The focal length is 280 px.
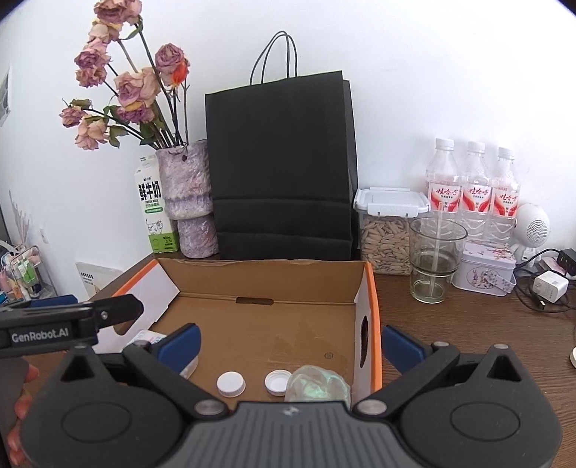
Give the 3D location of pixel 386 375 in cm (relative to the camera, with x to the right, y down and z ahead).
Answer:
(10.6, 15.0, 25.5)

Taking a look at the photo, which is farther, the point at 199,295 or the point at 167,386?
the point at 199,295

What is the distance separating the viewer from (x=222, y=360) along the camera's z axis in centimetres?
30.0

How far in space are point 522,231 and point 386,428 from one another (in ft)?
1.714

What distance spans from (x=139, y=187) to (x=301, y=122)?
0.402 meters

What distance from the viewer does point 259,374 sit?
277mm

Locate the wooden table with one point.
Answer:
(477, 327)

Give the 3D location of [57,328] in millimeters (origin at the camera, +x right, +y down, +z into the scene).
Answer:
(-113, 42, 94)

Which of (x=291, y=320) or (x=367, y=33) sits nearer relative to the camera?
(x=291, y=320)

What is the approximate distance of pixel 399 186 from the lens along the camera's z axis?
0.490m

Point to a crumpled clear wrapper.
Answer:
(317, 388)

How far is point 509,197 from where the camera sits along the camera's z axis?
367 mm

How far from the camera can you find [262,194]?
468 millimetres

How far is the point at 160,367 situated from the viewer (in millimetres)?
67

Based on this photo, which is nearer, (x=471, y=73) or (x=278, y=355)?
(x=278, y=355)

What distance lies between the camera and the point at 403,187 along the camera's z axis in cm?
48.8

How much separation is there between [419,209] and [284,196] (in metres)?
0.215

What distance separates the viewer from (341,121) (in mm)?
368

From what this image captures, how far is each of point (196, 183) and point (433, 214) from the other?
0.423m
